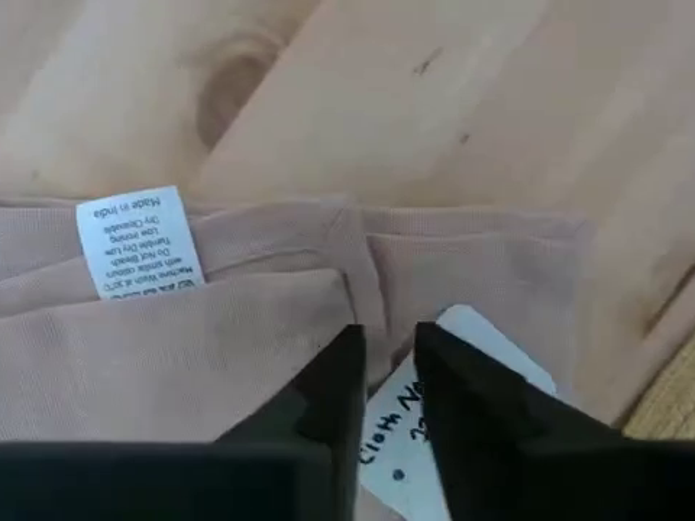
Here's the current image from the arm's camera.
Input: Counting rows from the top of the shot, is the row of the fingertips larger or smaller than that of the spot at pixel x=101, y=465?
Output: The row number is smaller for the fingertips.
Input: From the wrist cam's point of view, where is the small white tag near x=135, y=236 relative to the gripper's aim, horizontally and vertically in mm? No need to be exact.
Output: Correction is 61 millimeters to the left and 23 millimeters up.
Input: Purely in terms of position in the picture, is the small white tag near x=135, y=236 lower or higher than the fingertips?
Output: In the picture, the small white tag near x=135, y=236 appears higher than the fingertips.
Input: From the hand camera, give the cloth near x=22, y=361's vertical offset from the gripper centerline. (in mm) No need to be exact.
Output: Moving 5 millimeters down aligns it.
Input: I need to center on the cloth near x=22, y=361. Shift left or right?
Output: Left, that's it.
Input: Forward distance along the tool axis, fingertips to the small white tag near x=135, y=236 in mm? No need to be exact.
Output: The small white tag near x=135, y=236 is 12 millimeters ahead.
